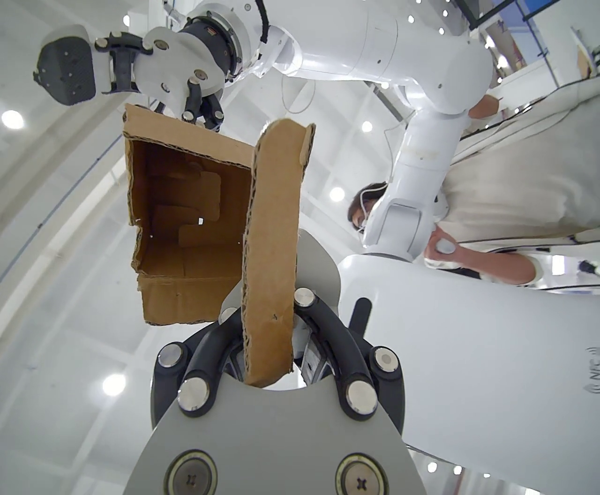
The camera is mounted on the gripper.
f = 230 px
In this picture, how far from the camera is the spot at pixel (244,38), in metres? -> 0.231
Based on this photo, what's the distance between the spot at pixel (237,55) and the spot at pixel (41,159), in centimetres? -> 365.2
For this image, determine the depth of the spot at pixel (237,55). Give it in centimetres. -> 23.7
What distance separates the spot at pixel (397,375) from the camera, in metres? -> 0.068
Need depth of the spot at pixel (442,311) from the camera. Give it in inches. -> 10.4
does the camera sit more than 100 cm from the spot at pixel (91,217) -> Yes
